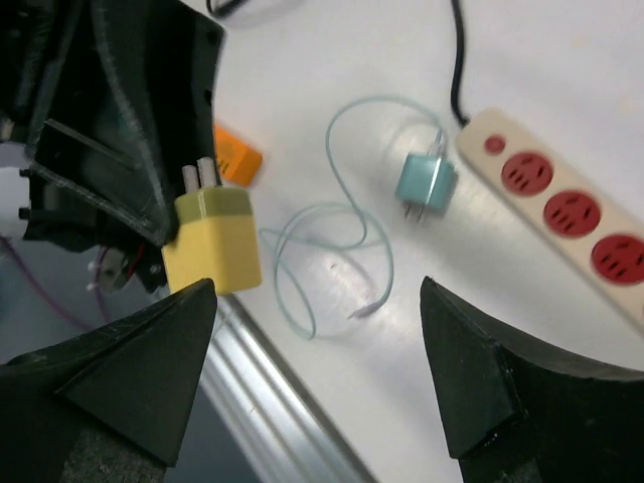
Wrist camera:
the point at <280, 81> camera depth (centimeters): 48.1
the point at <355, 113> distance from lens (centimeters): 42.4
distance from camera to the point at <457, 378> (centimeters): 10.2
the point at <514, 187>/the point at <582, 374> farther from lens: point at <514, 187>
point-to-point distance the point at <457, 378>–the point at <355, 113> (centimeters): 36.5
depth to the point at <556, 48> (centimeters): 34.0
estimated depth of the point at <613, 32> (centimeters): 32.2
